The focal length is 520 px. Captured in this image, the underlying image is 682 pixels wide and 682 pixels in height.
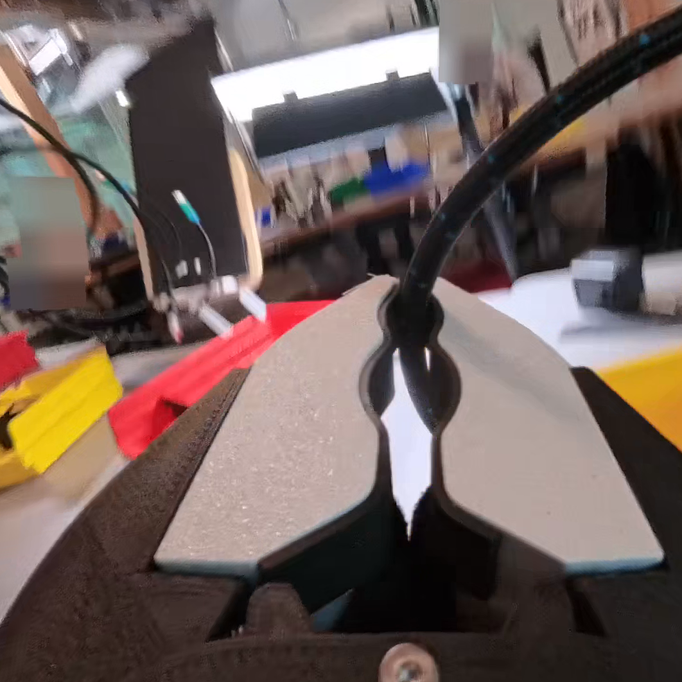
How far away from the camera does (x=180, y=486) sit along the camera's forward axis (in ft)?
0.256

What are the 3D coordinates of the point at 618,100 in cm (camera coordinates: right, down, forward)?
(112.6, -97.0, 188.7)

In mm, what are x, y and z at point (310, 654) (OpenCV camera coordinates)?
(-2, 31, 53)

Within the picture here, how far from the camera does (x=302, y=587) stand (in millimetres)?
69

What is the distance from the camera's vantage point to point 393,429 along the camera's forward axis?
1.897ft

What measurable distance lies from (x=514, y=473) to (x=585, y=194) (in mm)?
3537

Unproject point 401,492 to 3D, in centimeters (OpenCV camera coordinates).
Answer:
(6.1, 13.5, 47.1)

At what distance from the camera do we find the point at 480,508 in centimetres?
6.9

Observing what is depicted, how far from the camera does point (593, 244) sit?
2.626 metres

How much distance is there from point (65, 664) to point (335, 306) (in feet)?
0.239

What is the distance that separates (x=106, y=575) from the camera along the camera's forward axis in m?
0.068

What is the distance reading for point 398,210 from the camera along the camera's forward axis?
2241mm

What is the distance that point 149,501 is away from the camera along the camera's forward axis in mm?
77

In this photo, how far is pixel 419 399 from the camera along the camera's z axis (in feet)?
0.404
